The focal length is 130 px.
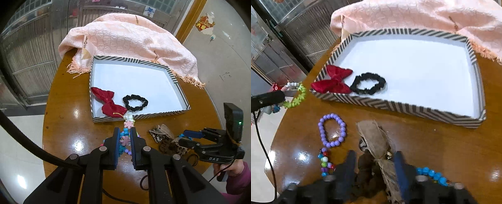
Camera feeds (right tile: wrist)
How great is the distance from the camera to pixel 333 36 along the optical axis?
0.86m

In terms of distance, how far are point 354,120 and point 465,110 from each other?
19.6cm

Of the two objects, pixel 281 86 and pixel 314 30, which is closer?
pixel 314 30

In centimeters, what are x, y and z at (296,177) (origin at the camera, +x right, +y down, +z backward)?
(-17.2, 15.2, -19.1)

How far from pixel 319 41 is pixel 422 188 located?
1.18 metres

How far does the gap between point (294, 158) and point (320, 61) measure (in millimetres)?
329

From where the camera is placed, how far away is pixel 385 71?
26.5 cm

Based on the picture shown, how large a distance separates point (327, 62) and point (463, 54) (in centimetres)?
33.8

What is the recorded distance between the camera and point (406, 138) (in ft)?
0.59

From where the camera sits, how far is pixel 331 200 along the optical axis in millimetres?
54

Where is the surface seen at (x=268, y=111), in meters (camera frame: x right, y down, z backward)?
(-2.253, 0.080, -1.935)

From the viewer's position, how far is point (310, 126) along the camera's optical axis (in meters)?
0.25

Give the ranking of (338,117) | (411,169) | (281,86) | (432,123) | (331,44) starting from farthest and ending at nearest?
1. (281,86)
2. (331,44)
3. (338,117)
4. (432,123)
5. (411,169)

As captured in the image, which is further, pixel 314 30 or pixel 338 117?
pixel 314 30

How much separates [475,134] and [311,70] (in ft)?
1.58

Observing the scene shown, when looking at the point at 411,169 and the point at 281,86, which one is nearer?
the point at 411,169

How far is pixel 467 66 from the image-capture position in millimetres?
217

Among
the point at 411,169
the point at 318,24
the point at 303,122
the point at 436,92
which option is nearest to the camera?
the point at 411,169

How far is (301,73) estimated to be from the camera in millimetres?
1308

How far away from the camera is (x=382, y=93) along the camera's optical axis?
235 mm

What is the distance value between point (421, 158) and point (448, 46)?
10.90 inches

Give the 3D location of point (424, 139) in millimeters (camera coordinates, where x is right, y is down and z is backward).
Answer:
(72, 54, -170)

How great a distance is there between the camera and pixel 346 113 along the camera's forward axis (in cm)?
23.8
